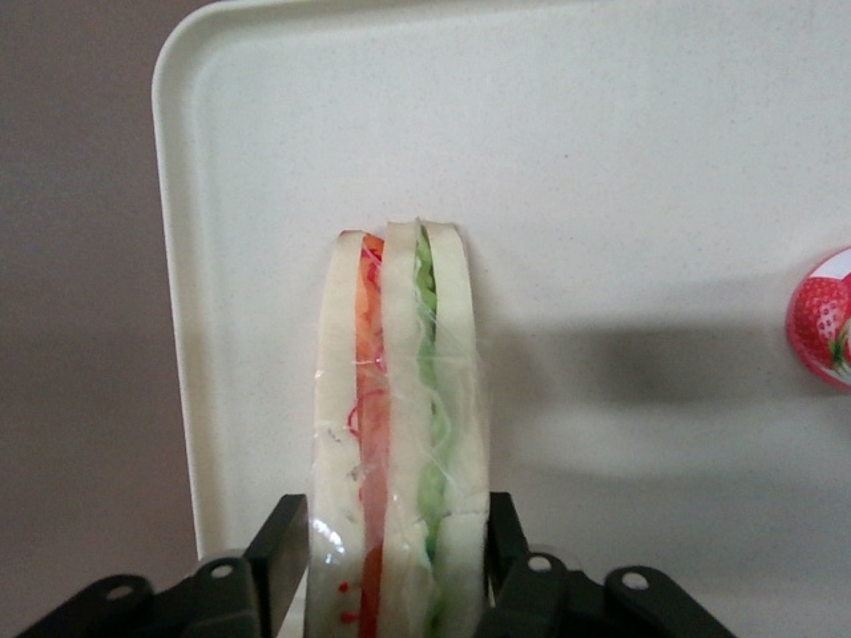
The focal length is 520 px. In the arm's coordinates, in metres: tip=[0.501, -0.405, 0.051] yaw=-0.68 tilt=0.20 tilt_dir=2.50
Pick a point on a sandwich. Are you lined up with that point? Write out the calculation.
Sandwich: at (396, 453)
Where the gripper would land: (391, 491)
Error right in the picture ≈ 0.008 m
Error up in the picture ≈ 0.023 m
Picture right, in the arm's axes = (cos(yaw), sin(yaw)) = (cos(-0.68), sin(-0.68)) = (0.778, -0.629)
Picture up, in the arm's axes = (-sin(yaw), cos(yaw)) = (0.629, 0.778)
Move = error right × picture right + error up × picture up = 0.008 × (0.778, -0.629) + 0.023 × (0.629, 0.778) = (0.021, 0.013) m
Goal = tip + move = (0.501, -0.405) + (0.021, 0.013) = (0.522, -0.392) m
Distance to move = √(0.021² + 0.013²) = 0.025 m
Lined up (within 0.02 m)? 0.025 ≥ 0.02, so no
